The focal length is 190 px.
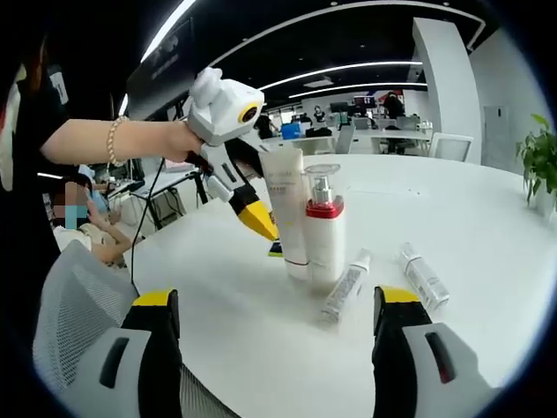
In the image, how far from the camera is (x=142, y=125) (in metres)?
0.18

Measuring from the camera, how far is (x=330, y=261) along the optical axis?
8.15 inches

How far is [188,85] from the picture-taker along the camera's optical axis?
493 millimetres

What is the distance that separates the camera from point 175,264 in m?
0.36

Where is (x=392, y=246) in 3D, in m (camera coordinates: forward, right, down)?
(0.282, 0.203, 0.066)

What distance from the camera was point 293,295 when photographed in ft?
0.80

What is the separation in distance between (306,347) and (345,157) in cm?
100.3

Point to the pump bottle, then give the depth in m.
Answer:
(324, 231), 0.192 m

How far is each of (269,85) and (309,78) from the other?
4.140 feet

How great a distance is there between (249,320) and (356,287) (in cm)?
14.4

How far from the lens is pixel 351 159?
927 millimetres

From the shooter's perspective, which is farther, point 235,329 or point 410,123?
point 410,123

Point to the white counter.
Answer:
(489, 225)

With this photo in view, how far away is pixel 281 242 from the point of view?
0.26 metres

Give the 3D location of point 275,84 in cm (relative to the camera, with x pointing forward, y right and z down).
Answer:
(449.1, -7.6, -357.9)

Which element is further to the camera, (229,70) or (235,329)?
(229,70)

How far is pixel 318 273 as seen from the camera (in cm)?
22.5

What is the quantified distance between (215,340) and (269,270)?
0.15 meters

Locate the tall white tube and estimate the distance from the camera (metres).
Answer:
[288, 208], 0.224 metres

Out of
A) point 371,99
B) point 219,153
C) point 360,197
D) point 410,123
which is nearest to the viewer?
point 219,153
